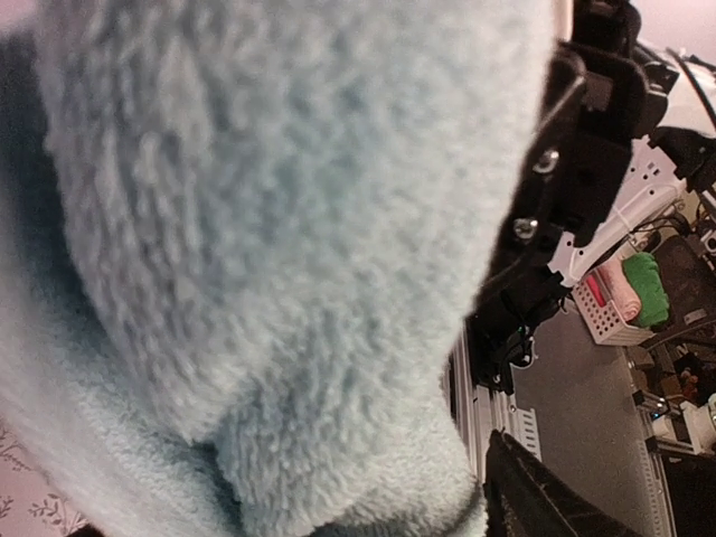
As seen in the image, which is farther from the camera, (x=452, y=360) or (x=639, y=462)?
(x=639, y=462)

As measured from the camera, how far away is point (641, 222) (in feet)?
1.131

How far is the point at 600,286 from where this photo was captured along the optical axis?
0.687 m

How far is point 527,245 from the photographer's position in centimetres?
10.7

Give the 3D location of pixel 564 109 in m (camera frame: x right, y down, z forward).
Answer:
(0.051, -0.038, 0.078)

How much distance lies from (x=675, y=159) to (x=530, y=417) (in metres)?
0.371

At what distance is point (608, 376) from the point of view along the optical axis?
0.626m

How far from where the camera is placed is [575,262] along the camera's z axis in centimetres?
38.6

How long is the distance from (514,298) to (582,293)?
406mm

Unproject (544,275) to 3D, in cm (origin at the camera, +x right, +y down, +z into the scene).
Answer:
(22.1, 1.5, 40.9)

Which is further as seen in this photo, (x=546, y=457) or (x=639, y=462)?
(x=639, y=462)

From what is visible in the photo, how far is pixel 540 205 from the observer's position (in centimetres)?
10.3

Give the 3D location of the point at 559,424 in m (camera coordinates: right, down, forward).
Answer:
(0.301, 0.237, 0.470)

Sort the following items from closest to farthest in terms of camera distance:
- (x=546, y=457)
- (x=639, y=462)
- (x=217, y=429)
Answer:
1. (x=217, y=429)
2. (x=546, y=457)
3. (x=639, y=462)

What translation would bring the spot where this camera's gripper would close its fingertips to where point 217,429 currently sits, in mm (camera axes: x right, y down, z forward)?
(-21, -27, -43)

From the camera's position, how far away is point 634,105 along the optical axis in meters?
0.078

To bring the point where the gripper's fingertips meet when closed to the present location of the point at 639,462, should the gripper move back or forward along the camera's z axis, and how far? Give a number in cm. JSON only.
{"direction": "forward", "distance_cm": 41.1}

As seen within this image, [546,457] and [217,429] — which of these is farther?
[546,457]

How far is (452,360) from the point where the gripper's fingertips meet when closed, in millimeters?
385

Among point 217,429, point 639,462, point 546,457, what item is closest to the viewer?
point 217,429

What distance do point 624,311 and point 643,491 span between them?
1.173 ft

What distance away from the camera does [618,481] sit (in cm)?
44.8

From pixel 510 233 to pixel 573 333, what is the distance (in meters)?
0.688

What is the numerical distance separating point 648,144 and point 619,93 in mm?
359

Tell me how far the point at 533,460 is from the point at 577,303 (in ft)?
2.639

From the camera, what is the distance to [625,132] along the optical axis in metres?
0.084

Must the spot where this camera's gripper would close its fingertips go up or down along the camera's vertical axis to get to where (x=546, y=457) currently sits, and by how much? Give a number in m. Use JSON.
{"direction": "down", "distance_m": 0.205}
